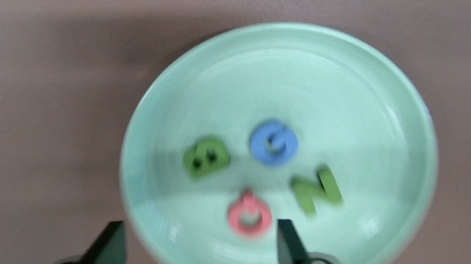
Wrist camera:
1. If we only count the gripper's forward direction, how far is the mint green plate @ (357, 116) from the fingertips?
4.0 centimetres
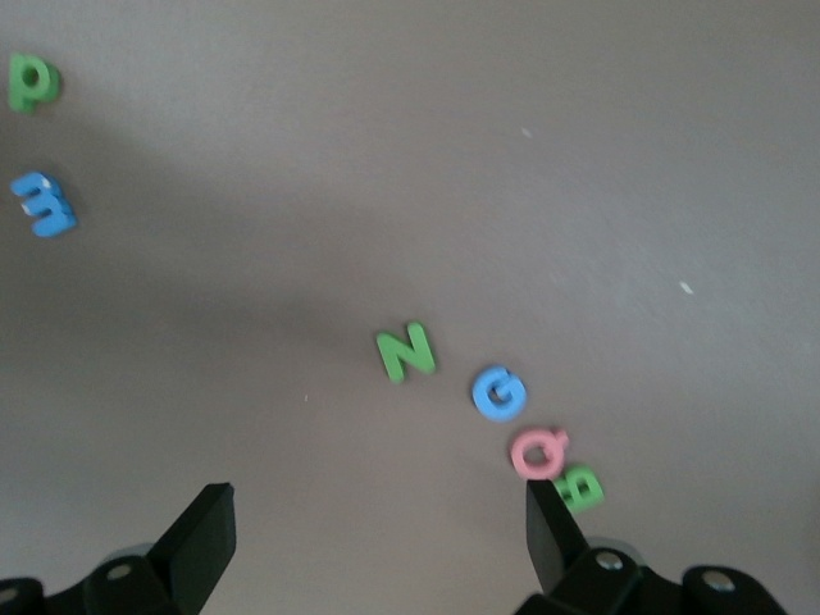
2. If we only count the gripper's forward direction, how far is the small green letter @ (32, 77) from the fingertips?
16.1 centimetres
